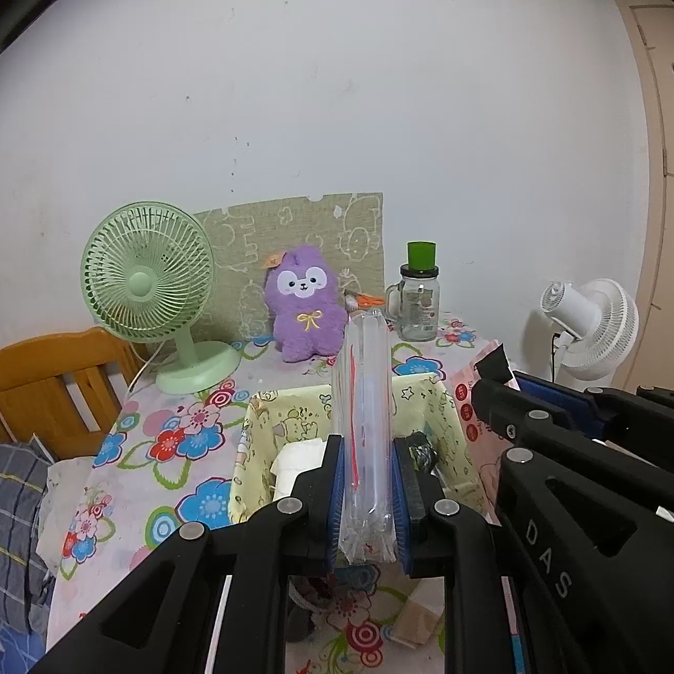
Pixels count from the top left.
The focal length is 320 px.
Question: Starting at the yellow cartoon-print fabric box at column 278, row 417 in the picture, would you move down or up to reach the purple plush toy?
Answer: up

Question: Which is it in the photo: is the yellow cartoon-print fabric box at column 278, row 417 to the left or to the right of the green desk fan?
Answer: right

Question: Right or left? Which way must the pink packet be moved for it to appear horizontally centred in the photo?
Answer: left

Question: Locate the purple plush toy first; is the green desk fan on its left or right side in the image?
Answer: left

